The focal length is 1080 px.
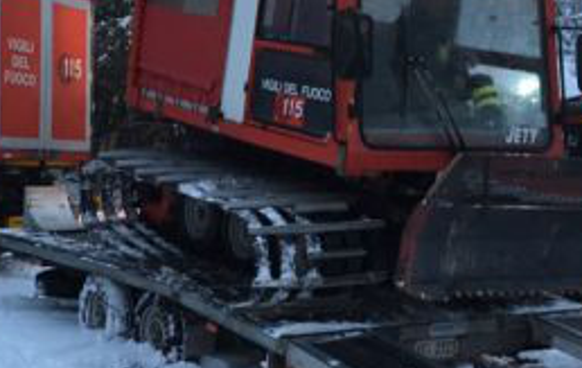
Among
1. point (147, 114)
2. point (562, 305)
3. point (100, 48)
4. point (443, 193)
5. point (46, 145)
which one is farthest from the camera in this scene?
point (100, 48)

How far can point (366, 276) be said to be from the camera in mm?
6557

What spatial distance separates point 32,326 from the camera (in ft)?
26.3

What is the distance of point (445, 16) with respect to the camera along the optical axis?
6.86 m

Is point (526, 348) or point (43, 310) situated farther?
point (43, 310)

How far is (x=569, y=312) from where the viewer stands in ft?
22.9

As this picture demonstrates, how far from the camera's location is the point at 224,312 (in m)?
6.30

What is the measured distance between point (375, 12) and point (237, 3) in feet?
3.44

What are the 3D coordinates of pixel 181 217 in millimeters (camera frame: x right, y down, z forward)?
(-801, 250, 7922)

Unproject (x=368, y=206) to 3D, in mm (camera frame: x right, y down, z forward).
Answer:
(478, 137, 6946)

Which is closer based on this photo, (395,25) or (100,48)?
(395,25)

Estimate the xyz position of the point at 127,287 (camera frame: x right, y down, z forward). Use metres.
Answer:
(-1.13, 0.72, 7.45)

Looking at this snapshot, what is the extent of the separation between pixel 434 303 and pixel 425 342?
456 millimetres

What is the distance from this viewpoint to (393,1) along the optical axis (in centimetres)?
667

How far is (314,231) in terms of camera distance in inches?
241

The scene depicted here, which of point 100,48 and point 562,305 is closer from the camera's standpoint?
point 562,305

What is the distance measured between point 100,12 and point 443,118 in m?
9.73

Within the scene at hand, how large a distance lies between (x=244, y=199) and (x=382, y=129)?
0.93 meters

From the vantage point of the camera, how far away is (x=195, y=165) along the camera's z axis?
296 inches

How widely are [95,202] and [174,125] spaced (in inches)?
37.3

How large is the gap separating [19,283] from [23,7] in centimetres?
267

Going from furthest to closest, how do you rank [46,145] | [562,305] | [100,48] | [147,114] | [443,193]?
1. [100,48]
2. [46,145]
3. [147,114]
4. [562,305]
5. [443,193]

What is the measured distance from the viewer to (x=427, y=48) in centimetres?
677
